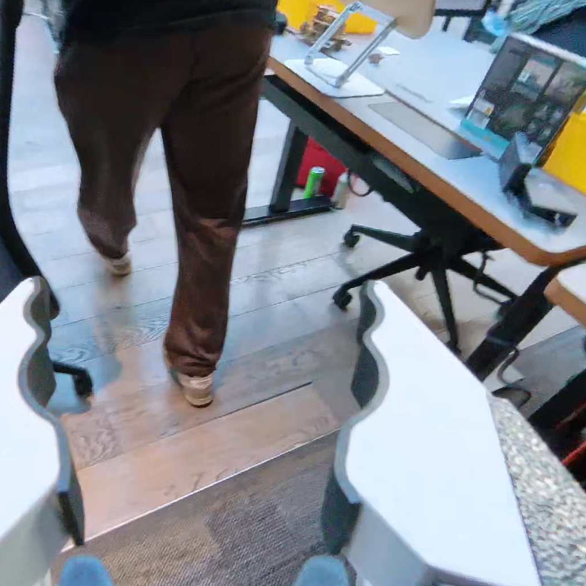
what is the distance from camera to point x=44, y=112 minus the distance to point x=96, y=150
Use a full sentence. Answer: In this image, point x=44, y=112 is behind point x=96, y=150 by roughly 139.4 centimeters.
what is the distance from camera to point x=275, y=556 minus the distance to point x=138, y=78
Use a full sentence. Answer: In this image, point x=275, y=556 is behind point x=138, y=78 by roughly 22.6 centimeters.
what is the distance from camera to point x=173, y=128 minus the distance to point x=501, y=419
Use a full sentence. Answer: In this image, point x=173, y=128 is behind point x=501, y=419 by roughly 80.8 centimeters.
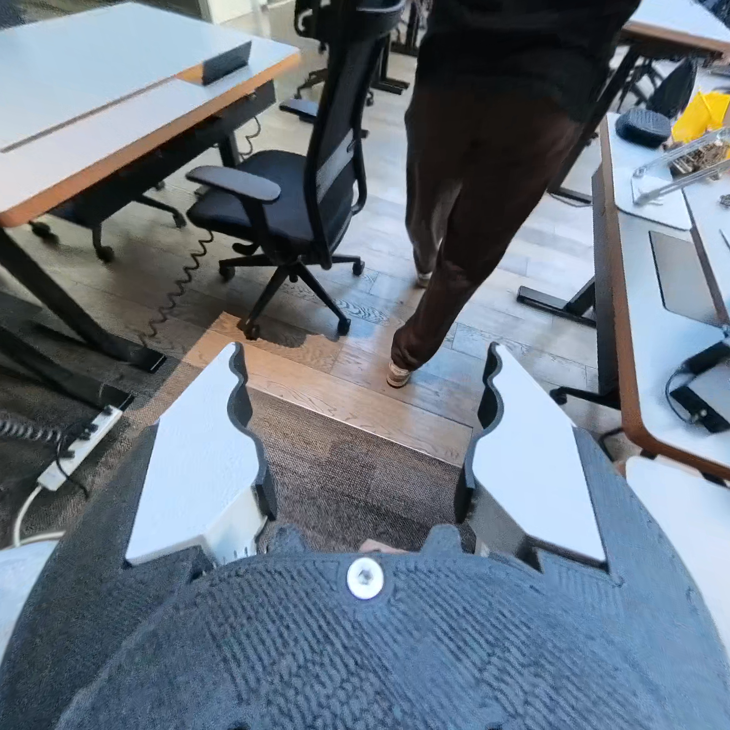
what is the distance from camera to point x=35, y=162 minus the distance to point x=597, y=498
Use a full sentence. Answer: In this image, point x=35, y=162 is behind point x=597, y=498 by roughly 56.8 centimeters.
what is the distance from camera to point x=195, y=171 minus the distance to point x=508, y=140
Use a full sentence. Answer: In this image, point x=195, y=171 is behind point x=508, y=140 by roughly 19.3 centimeters.
